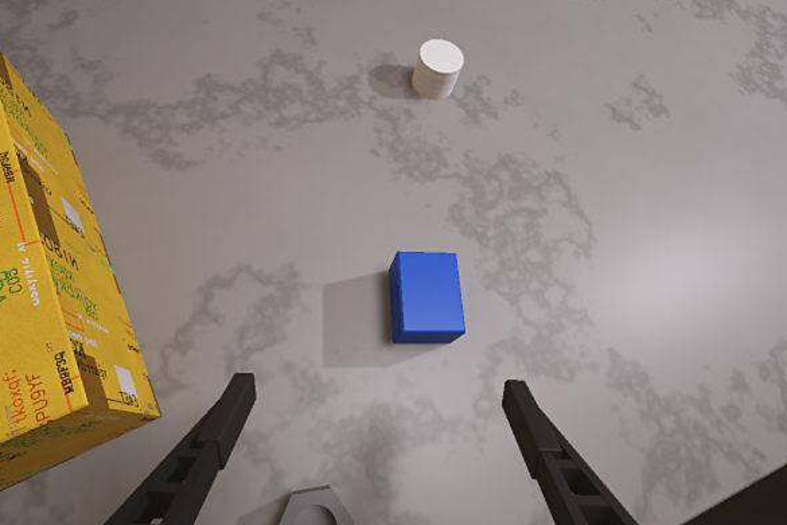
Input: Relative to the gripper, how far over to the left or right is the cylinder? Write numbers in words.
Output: Thirty-nine millimetres right.
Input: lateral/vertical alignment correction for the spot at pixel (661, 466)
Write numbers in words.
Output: One hundred sixty-five millimetres right and one hundred five millimetres down.
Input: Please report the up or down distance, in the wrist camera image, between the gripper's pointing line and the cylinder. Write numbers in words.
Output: One hundred nineteen millimetres up.
